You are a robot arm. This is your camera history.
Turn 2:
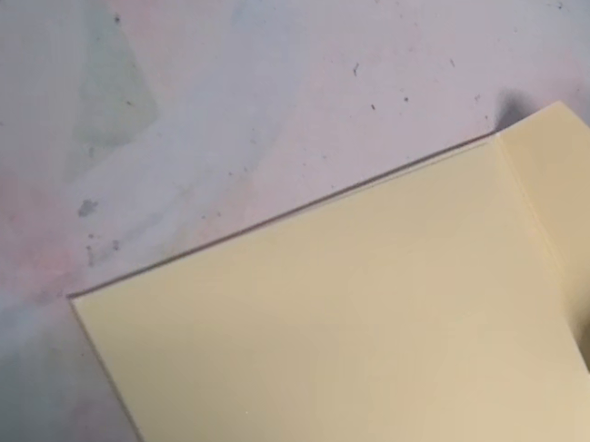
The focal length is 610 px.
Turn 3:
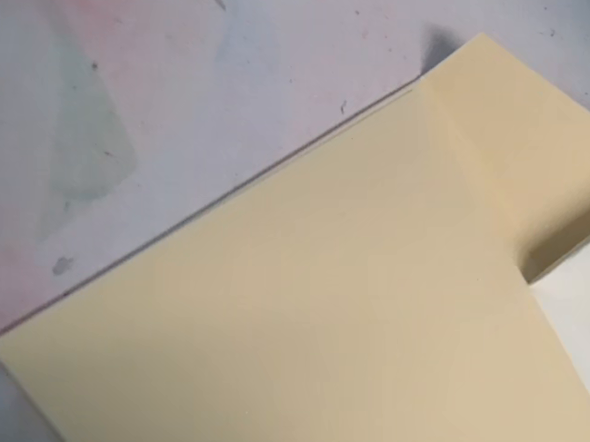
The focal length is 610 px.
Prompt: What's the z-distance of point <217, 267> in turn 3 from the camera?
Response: About 11.4 centimeters from the camera.

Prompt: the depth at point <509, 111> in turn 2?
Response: Roughly 16.6 centimeters.

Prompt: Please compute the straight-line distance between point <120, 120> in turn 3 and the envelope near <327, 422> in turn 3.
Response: Roughly 6.3 centimeters in a straight line.

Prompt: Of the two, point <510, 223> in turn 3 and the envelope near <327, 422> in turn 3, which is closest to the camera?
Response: The envelope near <327, 422> in turn 3 is in front.

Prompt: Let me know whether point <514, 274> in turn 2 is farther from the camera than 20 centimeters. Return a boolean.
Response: false

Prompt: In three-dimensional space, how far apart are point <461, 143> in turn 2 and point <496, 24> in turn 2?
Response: About 4.4 centimeters.

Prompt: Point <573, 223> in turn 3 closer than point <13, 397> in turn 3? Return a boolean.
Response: false

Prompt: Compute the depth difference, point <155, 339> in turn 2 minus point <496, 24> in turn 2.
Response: Something like -7.3 centimeters.

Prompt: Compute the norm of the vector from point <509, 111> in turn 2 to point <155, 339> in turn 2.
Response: The distance is about 11.2 centimeters.

